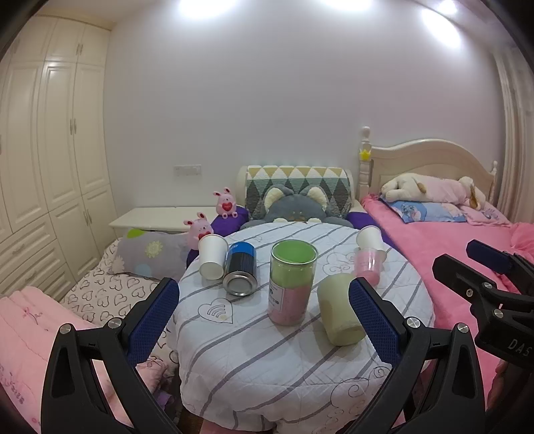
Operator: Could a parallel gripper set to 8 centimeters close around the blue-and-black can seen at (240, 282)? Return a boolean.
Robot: True
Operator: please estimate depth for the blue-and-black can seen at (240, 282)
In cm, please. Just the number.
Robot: 36.2
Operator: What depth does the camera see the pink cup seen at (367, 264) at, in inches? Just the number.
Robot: 14.3
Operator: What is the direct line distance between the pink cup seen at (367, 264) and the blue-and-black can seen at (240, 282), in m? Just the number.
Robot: 0.251
